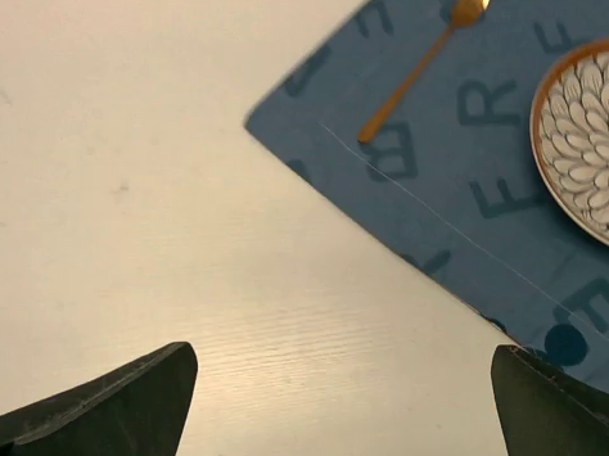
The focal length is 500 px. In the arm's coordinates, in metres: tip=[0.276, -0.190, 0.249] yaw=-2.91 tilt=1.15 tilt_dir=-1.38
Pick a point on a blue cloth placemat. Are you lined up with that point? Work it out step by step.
Blue cloth placemat: pixel (476, 156)
Going straight down, the gripper lands at: (323, 402)
Error right in the picture ≈ 0.125 m
Error up in the picture ≈ 0.209 m
Picture right, in the arm's axes = (cos(yaw), sin(yaw)) = (cos(-2.91), sin(-2.91)) = (-0.973, -0.230)
Picture up, in the arm's axes = (-sin(yaw), cos(yaw)) = (0.230, -0.973)
Move = error right × picture right + error up × picture up = 0.125 × (-0.973, -0.230) + 0.209 × (0.230, -0.973) = (-0.074, -0.232) m
Target = tip + move = (0.276, -0.190) + (-0.074, -0.232) = (0.202, -0.422) m
Length of the move = √((-0.074)² + (-0.232)²) = 0.244 m
Lined up (within 0.02 m)? 0.244 ≥ 0.02, so no
